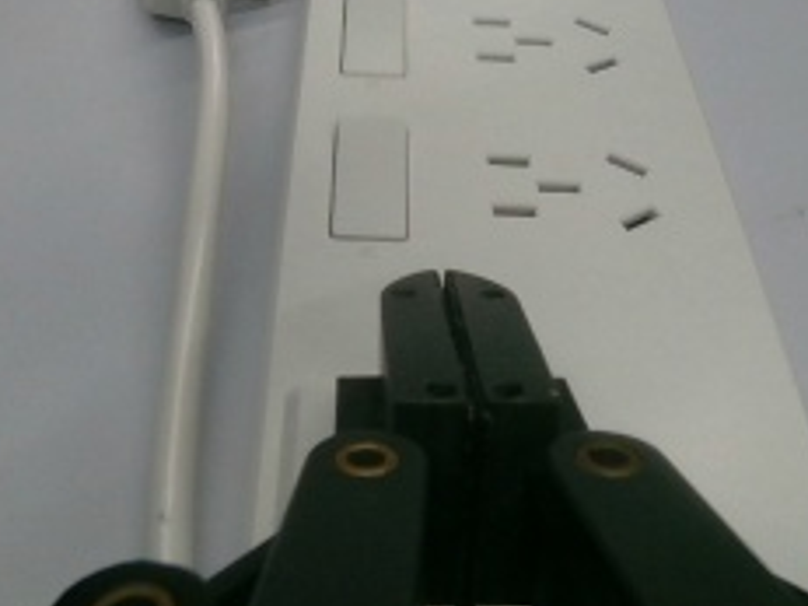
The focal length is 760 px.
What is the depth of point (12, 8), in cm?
20.9
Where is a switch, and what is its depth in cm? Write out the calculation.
Pixel: (372, 145)
Opposite edges: (334, 178), (407, 178)
Apparent span = 407 - 334 = 73 px
Actual span ≈ 1.4 cm
Distance = focal length * actual span / apparent span = 760 * 1.4 / 73 = 14.6 cm
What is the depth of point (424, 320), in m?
0.09
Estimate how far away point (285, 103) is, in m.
0.19
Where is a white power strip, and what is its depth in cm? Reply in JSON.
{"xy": [505, 159], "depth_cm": 14.8}
